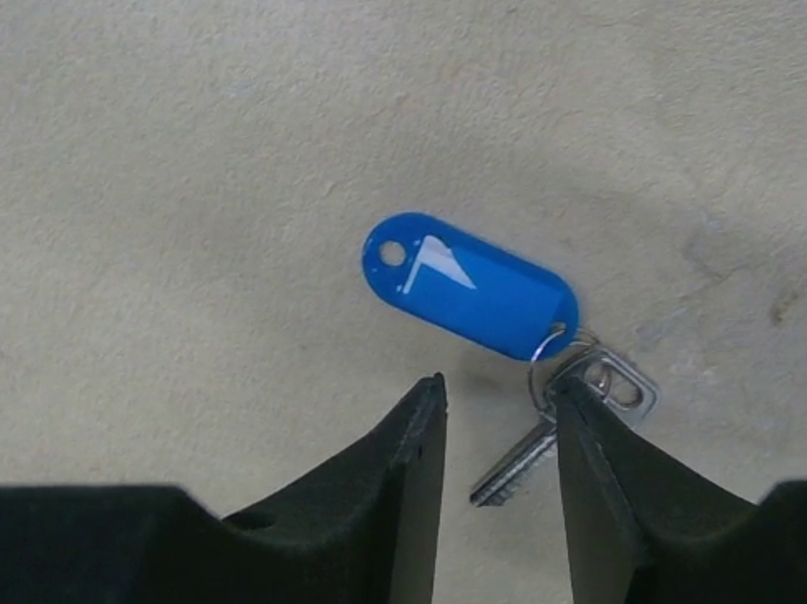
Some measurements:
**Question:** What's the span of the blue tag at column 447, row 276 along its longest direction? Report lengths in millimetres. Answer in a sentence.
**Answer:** Taking its longest dimension, the blue tag at column 447, row 276 measures about 49 millimetres.

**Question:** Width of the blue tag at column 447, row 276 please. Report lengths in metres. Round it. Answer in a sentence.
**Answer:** The real-world width of the blue tag at column 447, row 276 is close to 0.02 metres.

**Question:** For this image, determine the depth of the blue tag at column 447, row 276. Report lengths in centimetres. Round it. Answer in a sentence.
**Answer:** Measured from the camera, the blue tag at column 447, row 276 is 16 centimetres away.

